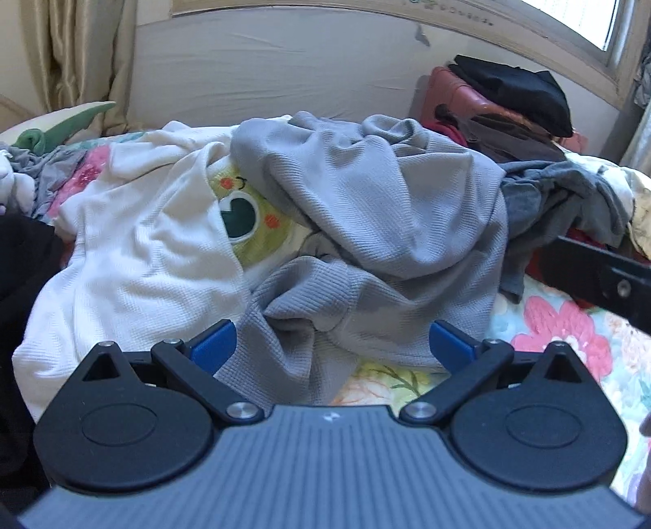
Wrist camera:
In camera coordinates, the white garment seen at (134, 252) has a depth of 24.3 centimetres.
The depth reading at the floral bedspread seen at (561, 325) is 27.0 centimetres.
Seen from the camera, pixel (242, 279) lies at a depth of 24.1 centimetres.
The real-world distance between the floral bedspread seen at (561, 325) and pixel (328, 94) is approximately 75.7 centimetres.
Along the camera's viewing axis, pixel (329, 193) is 26.5 centimetres out.
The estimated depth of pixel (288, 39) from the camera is 62.1 centimetres.
